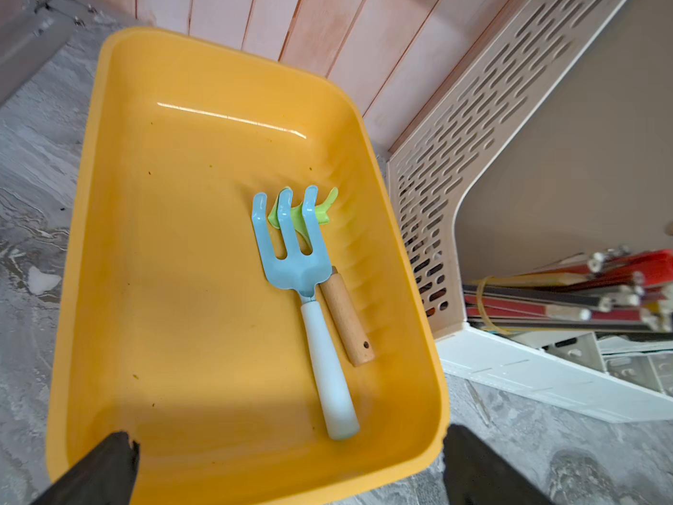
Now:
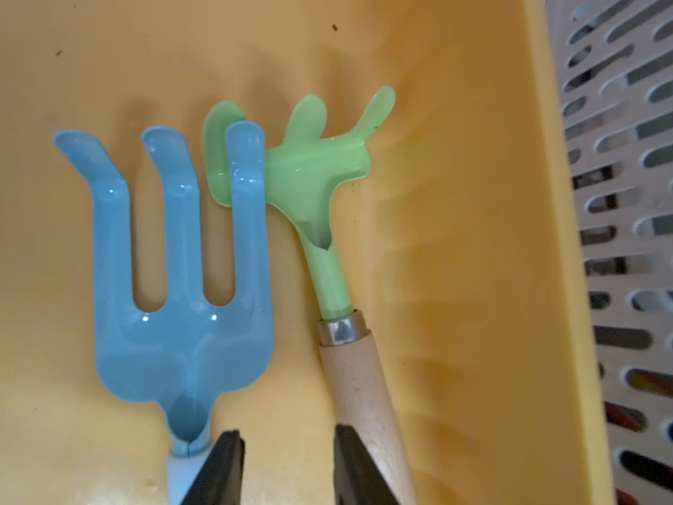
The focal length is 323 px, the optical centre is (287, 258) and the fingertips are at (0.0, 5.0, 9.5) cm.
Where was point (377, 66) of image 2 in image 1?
[329, 182]
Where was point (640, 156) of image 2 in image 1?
[420, 210]
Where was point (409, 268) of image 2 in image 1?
[350, 253]
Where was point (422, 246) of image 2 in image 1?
[354, 243]
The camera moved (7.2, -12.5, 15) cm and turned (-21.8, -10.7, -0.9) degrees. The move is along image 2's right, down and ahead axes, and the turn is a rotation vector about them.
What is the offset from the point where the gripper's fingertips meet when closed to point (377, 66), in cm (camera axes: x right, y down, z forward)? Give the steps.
Match in image 1: (329, 182)
Lens distortion: small, but non-square pixels can throw off triangulation
Depth ≈ 14.3 cm
Right of the camera ≈ 4.0 cm
Down from the camera ≈ -8.0 cm
Offset = (right, down, depth) - fingertips = (4.0, -8.0, 14.3) - (0.0, 5.0, 9.5) = (4.0, -13.0, 4.8) cm
Is that point where the fingertips would close? no
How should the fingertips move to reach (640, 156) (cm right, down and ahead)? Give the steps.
Match in image 1: (420, 210)
Lens distortion: small
Without the rotation = (420, 210) rotated by (21.8, 10.7, 0.9) degrees = (529, 58)
Parallax in x = 529 - 640 = -111 px
Pixels from centre = 529 - 287 = 242 px
Depth = (focal length × move right - pixels from centre × move ahead) / parallax = (323 × 7.2 - 242 × 15) / (-111) = (2325.6 - 3630) / (-111) = -1304.4 / (-111) = 11.8 cm
Right of the camera ≈ 13.0 cm
Down from the camera ≈ -3.5 cm
Offset = (right, down, depth) - fingertips = (13.0, -3.5, 11.8) - (0.0, 5.0, 9.5) = (13.0, -8.5, 2.3) cm
Is that point where the fingertips would close? no
